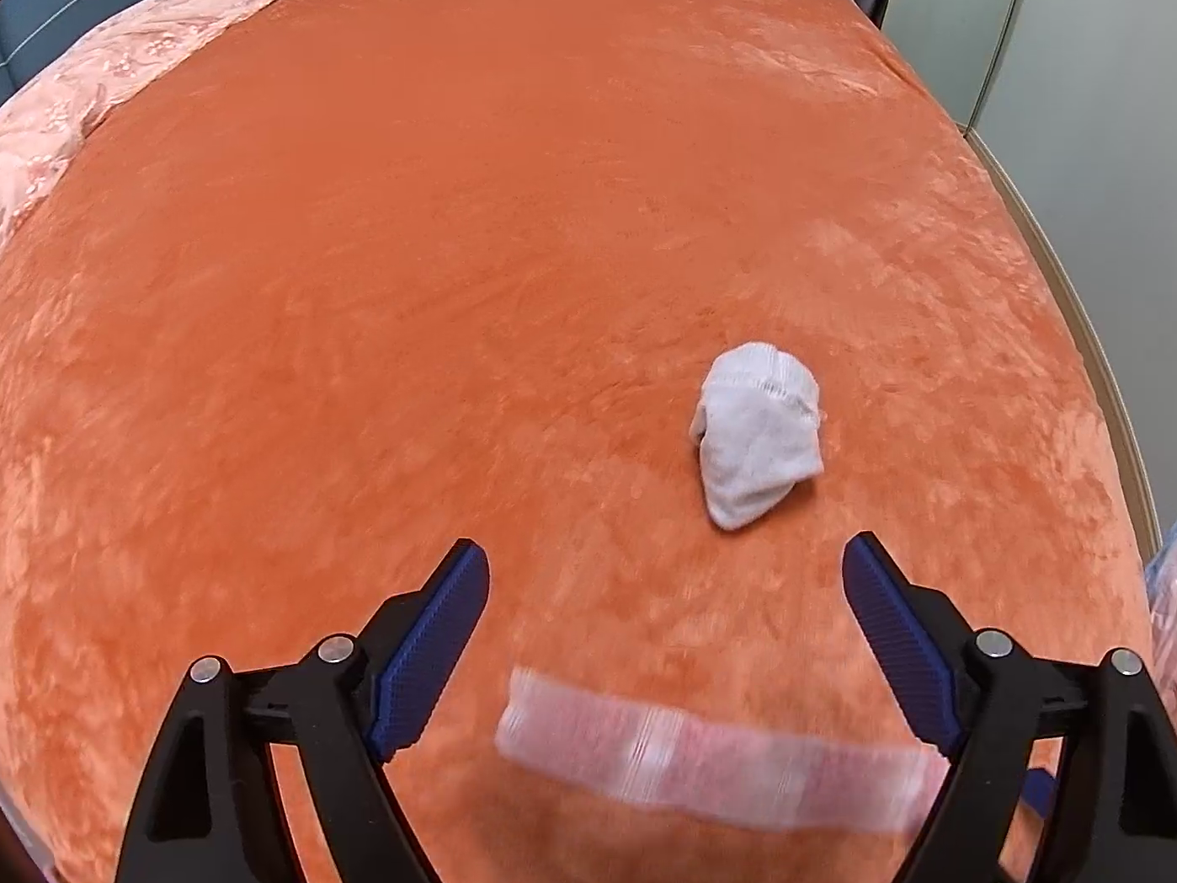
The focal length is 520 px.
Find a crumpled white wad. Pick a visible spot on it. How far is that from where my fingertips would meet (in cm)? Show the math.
Where the fingertips would meet: pixel (660, 533), depth ≈ 13.1 cm
Crumpled white wad: pixel (759, 436), depth ≈ 19.9 cm
Forward = object depth − fingertip depth = 19.9 − 13.1 = 6.8 cm
Right of the fingertips ≈ 3.8 cm
Down from the fingertips ≈ -2.0 cm
Distance = √(forward² + right² + down²) = √(6.8² + 3.8² + (-2.0)²) = 8.0 cm
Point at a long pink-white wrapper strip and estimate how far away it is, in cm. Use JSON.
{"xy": [711, 764], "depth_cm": 15.6}
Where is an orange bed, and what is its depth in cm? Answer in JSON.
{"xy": [492, 229], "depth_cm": 29.5}
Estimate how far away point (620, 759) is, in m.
0.153
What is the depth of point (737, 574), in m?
0.203
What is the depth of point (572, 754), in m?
0.151
